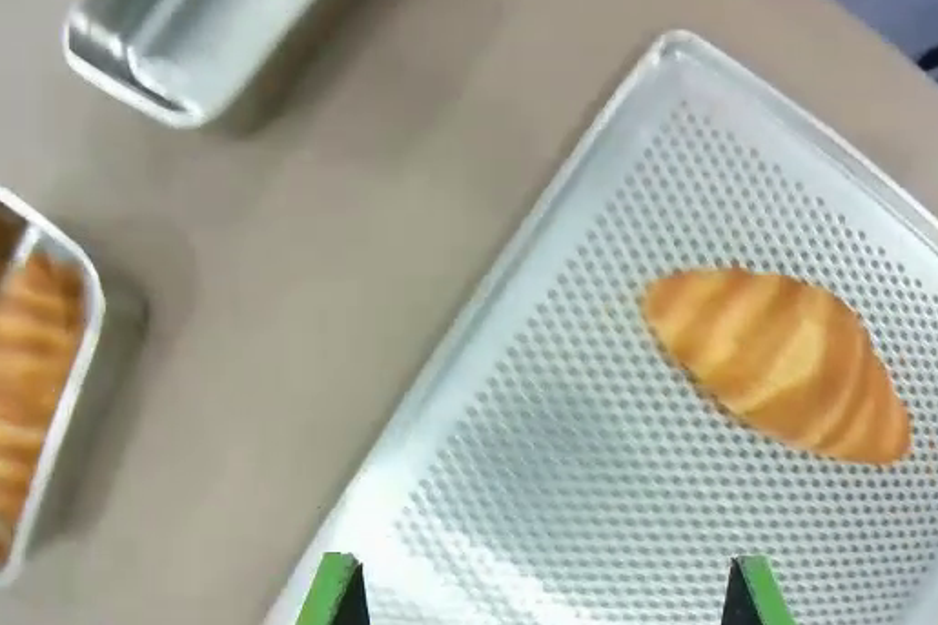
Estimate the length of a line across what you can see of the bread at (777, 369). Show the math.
True size ~ 6.6 cm
Opposite edges: (750, 424), (819, 287)
Size in the image = sqrt((819 - 750)**2 + (424 - 287)**2) = 153 px
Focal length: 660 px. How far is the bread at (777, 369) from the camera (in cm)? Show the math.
Distance = focal length * true size / size in the image = 660 * 6.6 / 153 = 28.5 cm
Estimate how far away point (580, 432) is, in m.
0.303
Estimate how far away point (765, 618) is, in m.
0.110
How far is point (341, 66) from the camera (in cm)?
29.2
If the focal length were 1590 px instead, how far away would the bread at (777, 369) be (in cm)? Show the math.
Distance = focal length * true size / size in the image = 1590 * 6.6 / 153 = 68.6 cm
